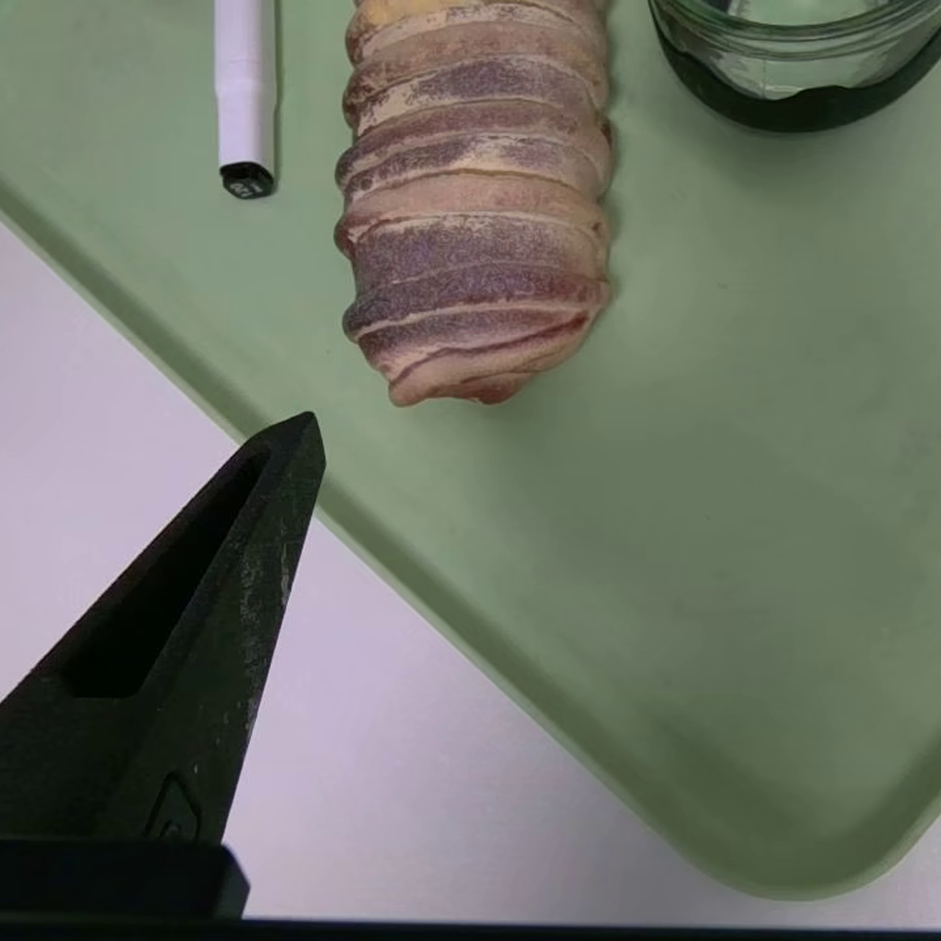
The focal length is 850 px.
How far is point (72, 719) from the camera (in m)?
0.069
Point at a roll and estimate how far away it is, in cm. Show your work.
Position in the image: (473, 221)
Opposite edges: (343, 203), (603, 203)
Size in the image = 603 − 343 = 260 px
Physical size ≈ 6.3 cm
Distance = focal length × physical size ÷ size in the image = 850 × 6.3 ÷ 260 = 20.6 cm
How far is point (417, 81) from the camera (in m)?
0.198
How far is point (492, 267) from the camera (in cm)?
19.0
